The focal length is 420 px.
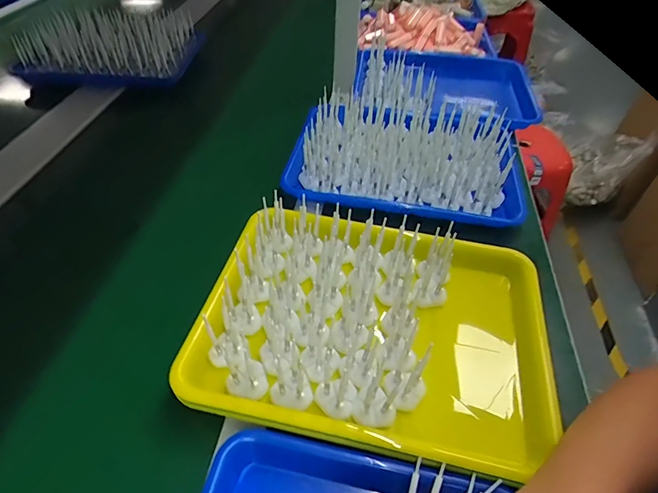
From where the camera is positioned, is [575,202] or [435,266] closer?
[435,266]

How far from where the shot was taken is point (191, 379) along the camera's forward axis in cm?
36.7

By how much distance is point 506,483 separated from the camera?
1.047 ft

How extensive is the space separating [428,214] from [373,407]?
27.6 centimetres

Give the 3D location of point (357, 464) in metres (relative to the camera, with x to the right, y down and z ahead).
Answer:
(0.023, 0.175, 0.334)

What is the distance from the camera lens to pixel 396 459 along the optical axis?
33.5 centimetres

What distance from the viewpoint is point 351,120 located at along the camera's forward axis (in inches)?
25.80

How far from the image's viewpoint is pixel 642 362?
3.997 feet

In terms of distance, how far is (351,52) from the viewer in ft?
2.447

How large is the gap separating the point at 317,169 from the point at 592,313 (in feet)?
3.658

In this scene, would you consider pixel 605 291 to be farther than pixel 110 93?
Yes

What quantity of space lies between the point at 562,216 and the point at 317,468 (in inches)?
63.97

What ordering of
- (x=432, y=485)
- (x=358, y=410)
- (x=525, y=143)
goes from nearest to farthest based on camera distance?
(x=432, y=485), (x=358, y=410), (x=525, y=143)

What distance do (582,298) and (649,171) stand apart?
441 mm

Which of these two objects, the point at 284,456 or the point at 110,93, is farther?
the point at 110,93

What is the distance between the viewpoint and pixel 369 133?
649mm

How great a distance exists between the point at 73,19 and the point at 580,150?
1.506 m

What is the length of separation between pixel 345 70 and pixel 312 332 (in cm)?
53.4

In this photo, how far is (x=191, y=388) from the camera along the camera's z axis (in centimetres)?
36.0

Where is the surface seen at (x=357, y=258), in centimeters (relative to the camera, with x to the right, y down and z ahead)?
(3.3, 1.4, 47.5)

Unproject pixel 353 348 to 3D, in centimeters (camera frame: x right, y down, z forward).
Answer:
(2.3, 9.9, 40.1)

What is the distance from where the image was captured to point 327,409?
36.6 centimetres

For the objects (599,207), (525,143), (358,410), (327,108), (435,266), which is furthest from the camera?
(599,207)
